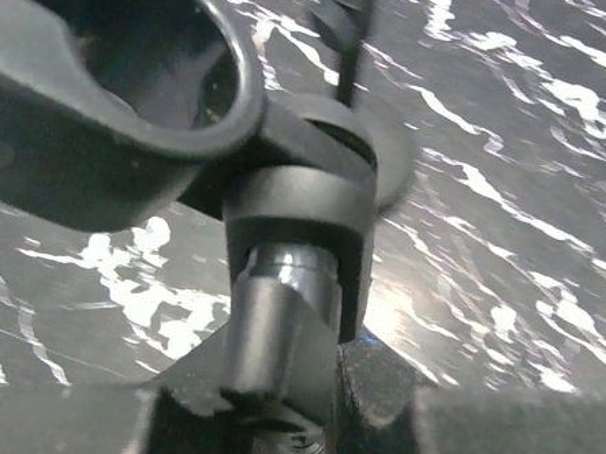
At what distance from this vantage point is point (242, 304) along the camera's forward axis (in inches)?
2.63

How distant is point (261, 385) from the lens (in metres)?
0.061

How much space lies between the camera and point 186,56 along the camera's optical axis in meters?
0.063

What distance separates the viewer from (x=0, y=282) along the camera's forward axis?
338mm

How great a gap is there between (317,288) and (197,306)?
28.0 cm

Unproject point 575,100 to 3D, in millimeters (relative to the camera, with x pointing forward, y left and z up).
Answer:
(427, -220, 103)

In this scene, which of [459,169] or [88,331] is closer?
[88,331]

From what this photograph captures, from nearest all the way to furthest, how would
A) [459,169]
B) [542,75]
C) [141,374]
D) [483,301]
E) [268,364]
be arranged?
[268,364], [141,374], [483,301], [459,169], [542,75]

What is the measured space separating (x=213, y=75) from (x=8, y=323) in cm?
32.4

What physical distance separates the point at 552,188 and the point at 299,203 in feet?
1.216

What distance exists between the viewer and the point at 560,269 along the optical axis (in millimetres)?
361

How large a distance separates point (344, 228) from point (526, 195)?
0.353 m

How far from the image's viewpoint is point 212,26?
6.0 centimetres

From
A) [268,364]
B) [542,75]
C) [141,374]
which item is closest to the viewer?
[268,364]

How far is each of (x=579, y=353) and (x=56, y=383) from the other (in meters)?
0.321

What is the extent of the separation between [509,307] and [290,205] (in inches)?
12.43

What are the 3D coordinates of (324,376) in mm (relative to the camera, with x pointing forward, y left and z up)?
(69, -3, -19)

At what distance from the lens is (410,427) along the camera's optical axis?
0.134 ft

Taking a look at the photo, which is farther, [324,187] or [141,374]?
[141,374]

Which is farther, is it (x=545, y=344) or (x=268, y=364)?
(x=545, y=344)

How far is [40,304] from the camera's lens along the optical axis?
1.093ft

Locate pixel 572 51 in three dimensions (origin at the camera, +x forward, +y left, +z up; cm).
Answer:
(45.1, -23.1, 15.1)

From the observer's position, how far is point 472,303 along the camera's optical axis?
347mm
